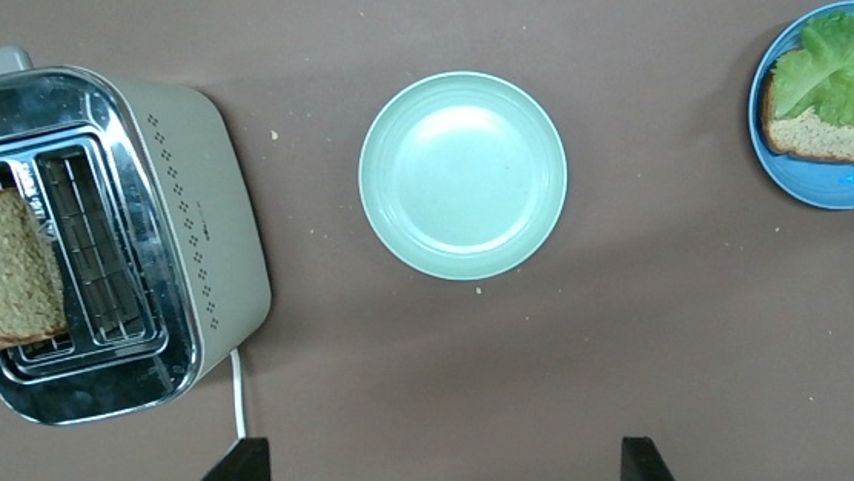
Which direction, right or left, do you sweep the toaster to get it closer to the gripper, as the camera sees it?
Right
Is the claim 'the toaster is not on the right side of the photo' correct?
Yes
